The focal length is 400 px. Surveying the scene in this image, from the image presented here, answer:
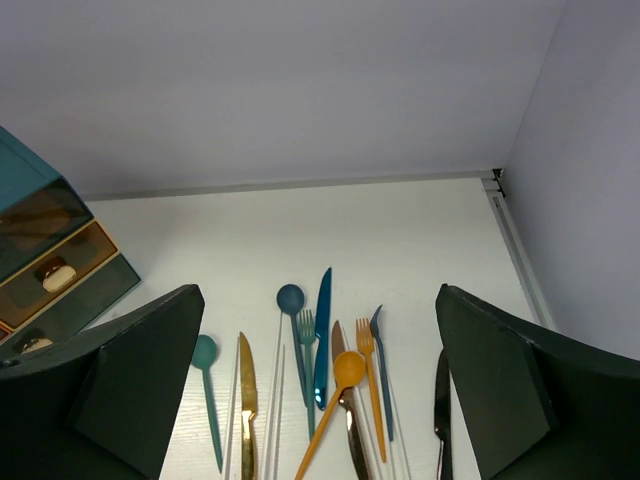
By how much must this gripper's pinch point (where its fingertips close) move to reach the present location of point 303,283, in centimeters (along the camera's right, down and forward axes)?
(-2.0, 4.9, 46.4)

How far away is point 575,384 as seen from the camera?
0.067 m

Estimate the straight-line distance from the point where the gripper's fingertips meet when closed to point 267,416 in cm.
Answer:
40.2

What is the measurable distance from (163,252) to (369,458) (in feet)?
1.496

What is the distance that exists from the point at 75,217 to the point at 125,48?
0.876 ft

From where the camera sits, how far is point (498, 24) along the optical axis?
547 mm

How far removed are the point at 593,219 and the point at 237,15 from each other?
0.542 m

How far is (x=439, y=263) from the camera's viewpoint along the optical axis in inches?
24.28

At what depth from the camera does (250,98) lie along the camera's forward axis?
25.14 inches

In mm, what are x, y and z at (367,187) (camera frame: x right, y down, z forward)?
(95, -95, 739)

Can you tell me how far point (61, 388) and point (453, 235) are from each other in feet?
2.104

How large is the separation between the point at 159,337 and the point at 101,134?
0.706 meters

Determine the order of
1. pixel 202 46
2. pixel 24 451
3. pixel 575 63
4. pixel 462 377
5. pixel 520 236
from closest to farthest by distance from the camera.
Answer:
pixel 24 451 → pixel 462 377 → pixel 575 63 → pixel 202 46 → pixel 520 236

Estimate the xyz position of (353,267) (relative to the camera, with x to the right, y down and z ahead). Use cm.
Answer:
(5.9, 4.6, 62.5)

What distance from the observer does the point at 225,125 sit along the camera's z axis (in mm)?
680

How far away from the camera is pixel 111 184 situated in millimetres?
786

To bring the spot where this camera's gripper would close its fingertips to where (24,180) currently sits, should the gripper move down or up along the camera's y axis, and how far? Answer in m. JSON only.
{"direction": "up", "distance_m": 0.089}

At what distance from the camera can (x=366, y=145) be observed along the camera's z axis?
2.339 feet

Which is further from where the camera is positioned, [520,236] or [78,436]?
[520,236]

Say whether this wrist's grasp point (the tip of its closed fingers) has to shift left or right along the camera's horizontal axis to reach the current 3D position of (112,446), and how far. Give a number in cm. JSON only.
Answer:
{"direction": "left", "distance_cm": 4.6}

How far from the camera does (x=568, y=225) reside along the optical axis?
0.547 m

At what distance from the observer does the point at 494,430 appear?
0.324 ft

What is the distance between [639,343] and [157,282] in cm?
65.0

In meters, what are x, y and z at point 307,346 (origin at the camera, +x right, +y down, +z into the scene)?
(-0.012, 0.149, 0.545)

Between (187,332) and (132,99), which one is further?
(132,99)

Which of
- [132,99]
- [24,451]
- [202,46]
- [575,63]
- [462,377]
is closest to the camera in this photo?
[24,451]

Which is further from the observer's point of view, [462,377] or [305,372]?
[305,372]
